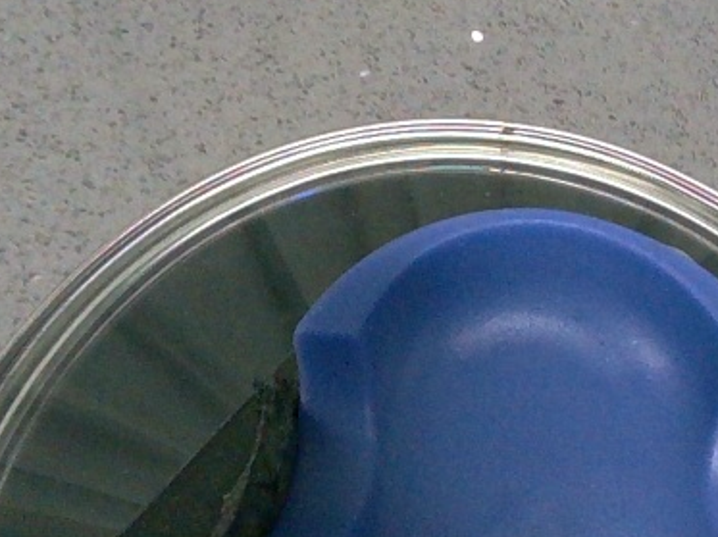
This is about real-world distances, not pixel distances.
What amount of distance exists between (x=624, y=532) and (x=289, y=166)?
9.4cm

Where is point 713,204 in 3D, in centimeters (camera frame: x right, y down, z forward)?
(7.0, -1.3, 14.5)

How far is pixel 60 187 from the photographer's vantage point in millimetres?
265

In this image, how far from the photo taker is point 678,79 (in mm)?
301

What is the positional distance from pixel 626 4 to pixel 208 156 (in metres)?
0.194

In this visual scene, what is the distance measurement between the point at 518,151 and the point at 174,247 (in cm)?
6.8

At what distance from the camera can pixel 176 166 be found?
27.0cm

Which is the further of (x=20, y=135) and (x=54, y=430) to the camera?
(x=20, y=135)

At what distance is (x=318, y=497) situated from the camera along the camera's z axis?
3.01 inches

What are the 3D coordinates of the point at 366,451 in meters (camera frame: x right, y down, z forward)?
(0.001, 0.018, 0.078)

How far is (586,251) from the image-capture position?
87 mm

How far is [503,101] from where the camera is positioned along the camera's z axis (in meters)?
0.291

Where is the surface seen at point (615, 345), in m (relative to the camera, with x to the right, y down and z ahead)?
(0.029, 0.009, 0.086)

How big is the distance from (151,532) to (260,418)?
1.7 cm

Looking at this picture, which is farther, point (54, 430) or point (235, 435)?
point (54, 430)

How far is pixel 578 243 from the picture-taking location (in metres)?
0.087

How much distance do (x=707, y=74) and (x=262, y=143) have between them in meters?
0.185

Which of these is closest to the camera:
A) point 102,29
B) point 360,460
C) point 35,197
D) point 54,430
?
point 360,460

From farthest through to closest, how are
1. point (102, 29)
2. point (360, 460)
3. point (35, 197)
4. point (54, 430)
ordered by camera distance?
point (102, 29) → point (35, 197) → point (54, 430) → point (360, 460)

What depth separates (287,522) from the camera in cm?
7.5

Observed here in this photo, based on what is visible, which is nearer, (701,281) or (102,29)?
(701,281)

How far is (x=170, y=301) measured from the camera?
0.473 ft
